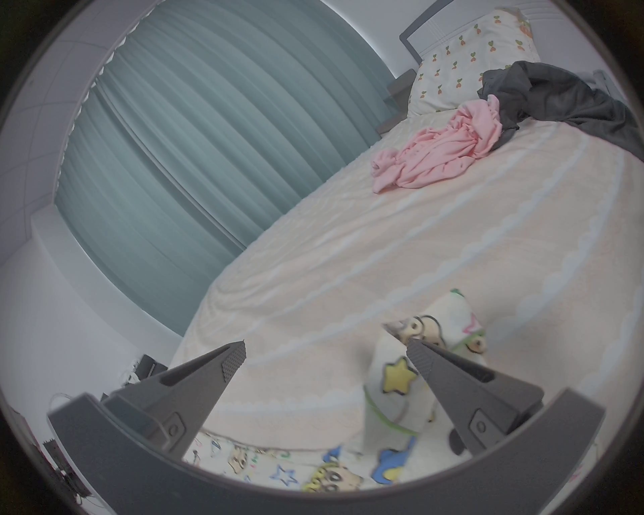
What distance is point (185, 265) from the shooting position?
126.4 centimetres

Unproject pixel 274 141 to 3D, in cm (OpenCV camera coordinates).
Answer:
(-30.4, -74.6, 97.4)

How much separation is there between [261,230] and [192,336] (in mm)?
844

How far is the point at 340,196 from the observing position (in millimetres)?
501

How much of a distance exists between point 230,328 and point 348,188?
519 mm

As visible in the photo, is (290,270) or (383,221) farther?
(290,270)

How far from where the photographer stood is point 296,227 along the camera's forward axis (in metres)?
0.60

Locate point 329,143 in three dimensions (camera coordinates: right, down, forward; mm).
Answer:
(53, -754, 1024)

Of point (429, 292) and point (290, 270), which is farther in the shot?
point (290, 270)

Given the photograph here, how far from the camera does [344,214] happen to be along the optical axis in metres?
0.40

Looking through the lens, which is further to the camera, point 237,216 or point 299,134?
point 237,216

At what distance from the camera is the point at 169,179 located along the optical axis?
935 mm

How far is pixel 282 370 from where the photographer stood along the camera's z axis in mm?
193

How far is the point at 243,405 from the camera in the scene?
18.3 centimetres

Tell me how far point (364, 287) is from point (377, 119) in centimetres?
137.4

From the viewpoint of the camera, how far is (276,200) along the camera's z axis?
3.801ft

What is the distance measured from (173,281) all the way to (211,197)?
916 millimetres

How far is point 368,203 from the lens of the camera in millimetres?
356

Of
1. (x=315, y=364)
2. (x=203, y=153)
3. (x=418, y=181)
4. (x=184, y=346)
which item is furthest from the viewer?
(x=203, y=153)

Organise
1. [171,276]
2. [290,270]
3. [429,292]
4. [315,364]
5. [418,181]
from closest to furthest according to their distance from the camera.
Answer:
[429,292], [315,364], [418,181], [290,270], [171,276]

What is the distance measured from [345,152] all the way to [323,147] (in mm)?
152

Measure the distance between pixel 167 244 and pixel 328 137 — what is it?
1508mm

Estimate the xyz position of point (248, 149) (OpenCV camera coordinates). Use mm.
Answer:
(-482, -703, 970)
